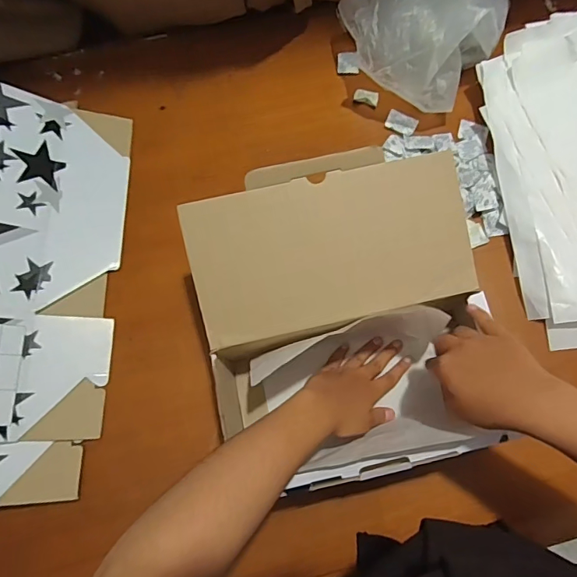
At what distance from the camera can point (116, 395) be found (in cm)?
54.6

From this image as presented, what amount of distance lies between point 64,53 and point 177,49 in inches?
6.44

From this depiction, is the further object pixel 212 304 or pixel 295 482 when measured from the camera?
pixel 212 304

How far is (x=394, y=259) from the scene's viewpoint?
17.80 inches

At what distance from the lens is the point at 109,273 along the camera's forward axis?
57.8cm

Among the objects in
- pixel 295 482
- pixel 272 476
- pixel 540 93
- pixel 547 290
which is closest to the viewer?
pixel 272 476

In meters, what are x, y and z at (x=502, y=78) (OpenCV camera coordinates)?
(0.279, -0.273, 0.565)

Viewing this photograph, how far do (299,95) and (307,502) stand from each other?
0.54 meters

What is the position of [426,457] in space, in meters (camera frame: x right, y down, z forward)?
(0.129, 0.158, 0.401)

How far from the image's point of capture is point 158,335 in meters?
0.58

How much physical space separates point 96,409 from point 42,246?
0.20 meters

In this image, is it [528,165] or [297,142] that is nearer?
[528,165]

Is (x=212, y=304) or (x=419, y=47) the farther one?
(x=419, y=47)

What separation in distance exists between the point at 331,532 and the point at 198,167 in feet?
1.60

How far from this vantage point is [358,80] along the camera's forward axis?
62.6 centimetres

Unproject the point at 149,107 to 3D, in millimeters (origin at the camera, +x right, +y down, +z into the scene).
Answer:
(-188, -247, 636)

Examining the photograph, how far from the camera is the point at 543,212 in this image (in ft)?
1.73

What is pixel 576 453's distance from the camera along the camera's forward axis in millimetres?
305

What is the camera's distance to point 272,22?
67.3 centimetres

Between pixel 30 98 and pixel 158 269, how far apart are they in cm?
25.9

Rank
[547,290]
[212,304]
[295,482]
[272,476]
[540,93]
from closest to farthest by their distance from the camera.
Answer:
[272,476]
[295,482]
[212,304]
[547,290]
[540,93]

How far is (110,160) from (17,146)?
0.328ft

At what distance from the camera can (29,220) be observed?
1.833 feet
